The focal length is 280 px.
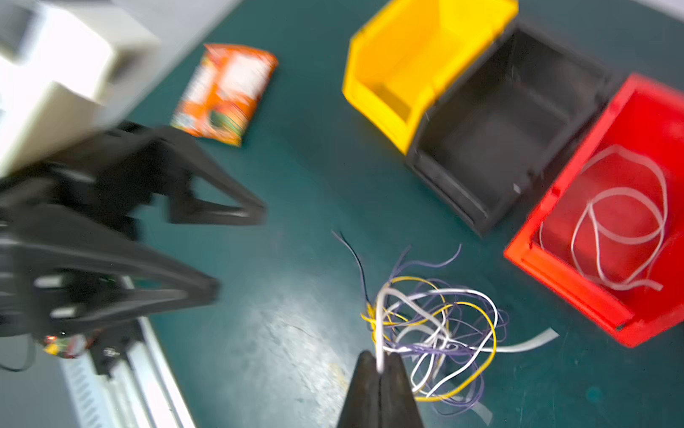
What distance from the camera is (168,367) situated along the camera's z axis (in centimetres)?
39.2

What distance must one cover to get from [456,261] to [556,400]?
14.7cm

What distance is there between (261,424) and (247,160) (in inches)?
12.52

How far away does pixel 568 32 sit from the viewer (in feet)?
1.113

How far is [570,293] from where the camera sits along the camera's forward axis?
0.233m

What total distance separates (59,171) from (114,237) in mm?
35

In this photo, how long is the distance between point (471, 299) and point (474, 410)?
0.316 ft

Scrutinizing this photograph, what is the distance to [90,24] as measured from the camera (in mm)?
117

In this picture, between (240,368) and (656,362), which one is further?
(240,368)

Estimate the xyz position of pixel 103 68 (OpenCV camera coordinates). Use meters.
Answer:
(-0.091, -0.052, 0.120)

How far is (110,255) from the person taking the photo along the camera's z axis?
14.2 cm

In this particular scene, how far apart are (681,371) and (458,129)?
30.3cm

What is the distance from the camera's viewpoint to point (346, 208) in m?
0.372

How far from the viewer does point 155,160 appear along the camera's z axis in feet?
0.595

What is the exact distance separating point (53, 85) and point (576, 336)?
0.398 meters

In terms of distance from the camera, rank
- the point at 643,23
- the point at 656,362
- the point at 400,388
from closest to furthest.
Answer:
the point at 400,388 < the point at 656,362 < the point at 643,23

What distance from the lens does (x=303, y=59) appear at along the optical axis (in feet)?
1.543

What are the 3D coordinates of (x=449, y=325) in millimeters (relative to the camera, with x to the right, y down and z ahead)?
(116, 110, 295)

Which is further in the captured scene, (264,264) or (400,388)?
(264,264)

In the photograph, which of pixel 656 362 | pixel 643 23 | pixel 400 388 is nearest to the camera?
pixel 400 388

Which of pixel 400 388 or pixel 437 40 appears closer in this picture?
pixel 400 388

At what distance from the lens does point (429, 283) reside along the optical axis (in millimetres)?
312

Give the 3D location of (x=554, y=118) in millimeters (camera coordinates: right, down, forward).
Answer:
(253, -106, 310)
